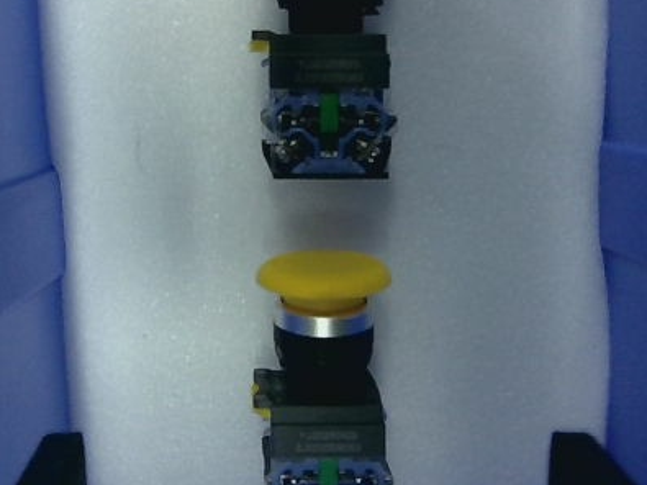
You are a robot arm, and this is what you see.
The along-axis distance from the fingertips to the yellow-capped button at pixel <316, 282> works out to 5.1 centimeters.
Seen from the wrist camera, the yellow-capped button at pixel <316, 282> sits off the gripper axis vertically, at 2.2 centimeters up.
